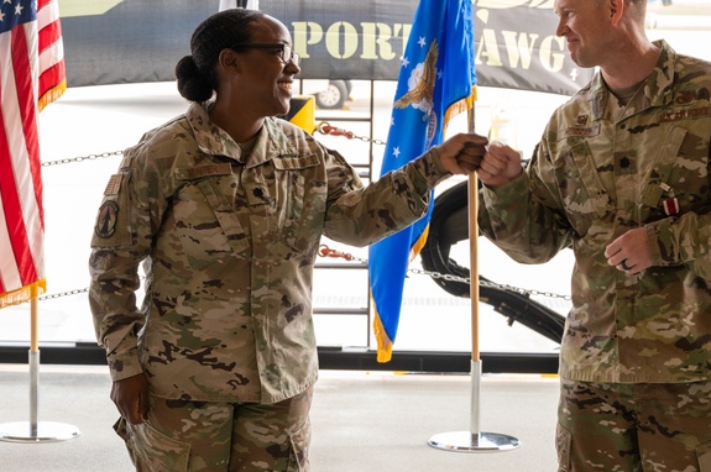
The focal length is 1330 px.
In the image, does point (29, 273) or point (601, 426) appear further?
point (29, 273)

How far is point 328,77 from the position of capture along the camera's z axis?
576 cm

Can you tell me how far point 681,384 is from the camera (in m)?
2.52

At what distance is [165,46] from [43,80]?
924mm

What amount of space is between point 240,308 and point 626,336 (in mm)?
726

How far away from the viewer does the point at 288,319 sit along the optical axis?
257 centimetres

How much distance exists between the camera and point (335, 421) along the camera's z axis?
532cm

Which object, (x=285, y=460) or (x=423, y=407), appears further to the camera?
(x=423, y=407)

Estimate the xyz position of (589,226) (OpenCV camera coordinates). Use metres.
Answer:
(0.45, -0.02, 2.60)

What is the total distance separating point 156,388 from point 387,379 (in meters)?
3.68

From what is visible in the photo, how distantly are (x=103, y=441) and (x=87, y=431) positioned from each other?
188 millimetres

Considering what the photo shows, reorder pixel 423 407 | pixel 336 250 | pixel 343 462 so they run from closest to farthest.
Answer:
pixel 343 462 < pixel 423 407 < pixel 336 250

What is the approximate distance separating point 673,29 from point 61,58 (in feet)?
58.8

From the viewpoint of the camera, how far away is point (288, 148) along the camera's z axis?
262 centimetres

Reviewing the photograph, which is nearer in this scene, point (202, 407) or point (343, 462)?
point (202, 407)

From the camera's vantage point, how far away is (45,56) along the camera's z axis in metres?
4.99

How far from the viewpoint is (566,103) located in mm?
2710

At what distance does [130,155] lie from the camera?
255 cm

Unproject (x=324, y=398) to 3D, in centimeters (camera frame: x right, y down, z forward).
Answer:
(-13, 70, 574)

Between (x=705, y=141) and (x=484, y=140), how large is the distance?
0.40 meters

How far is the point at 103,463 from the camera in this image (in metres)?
4.66

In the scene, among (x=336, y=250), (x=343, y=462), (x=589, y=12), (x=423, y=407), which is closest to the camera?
(x=589, y=12)

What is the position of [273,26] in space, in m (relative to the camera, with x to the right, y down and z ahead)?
(-0.15, -0.40, 2.51)
